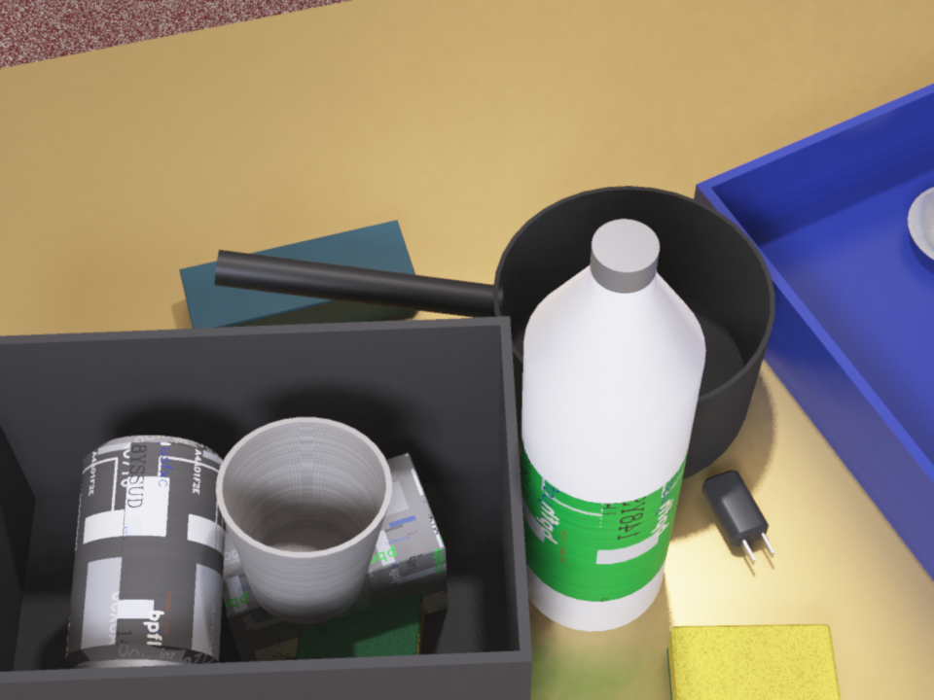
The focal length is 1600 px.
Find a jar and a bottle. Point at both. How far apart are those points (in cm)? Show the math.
Jar: pixel (147, 556), depth ≈ 81.4 cm
Bottle: pixel (606, 432), depth ≈ 75.8 cm
Gap across the image ≈ 23.9 cm
Depth gap = 81.4 - 75.8 = 5.6 cm
Straight-line distance = √(gap across the image² + depth gap²) = √(23.9² + 5.6²) = 24.5 cm
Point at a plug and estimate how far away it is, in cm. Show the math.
Location: (736, 511)
Edges: (722, 528), (759, 507)
Span in the image = √((759 - 722)² + (528 - 507)²) = 43 px
Real span ≈ 2.6 cm
Depth = focal length × real span / span in the image = 1600 × 2.6 / 43 = 96.7 cm
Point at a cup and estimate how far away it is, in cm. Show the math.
Location: (305, 510)
Edges: (278, 421), (350, 605)
Span in the image = √((350 - 278)² + (605 - 421)²) = 198 px
Real span ≈ 10.6 cm
Depth = focal length × real span / span in the image = 1600 × 10.6 / 198 = 85.7 cm
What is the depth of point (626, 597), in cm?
91.2
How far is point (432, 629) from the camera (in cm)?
94.0
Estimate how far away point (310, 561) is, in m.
0.79
